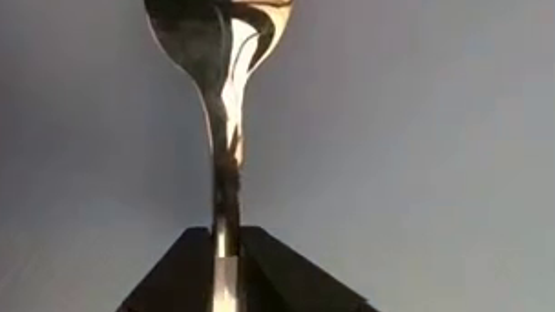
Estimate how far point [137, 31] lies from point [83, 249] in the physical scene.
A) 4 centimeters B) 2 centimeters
A) 4 centimeters
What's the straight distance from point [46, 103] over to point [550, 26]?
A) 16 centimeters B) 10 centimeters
B) 10 centimeters
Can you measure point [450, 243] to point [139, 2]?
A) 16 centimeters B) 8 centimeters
B) 8 centimeters
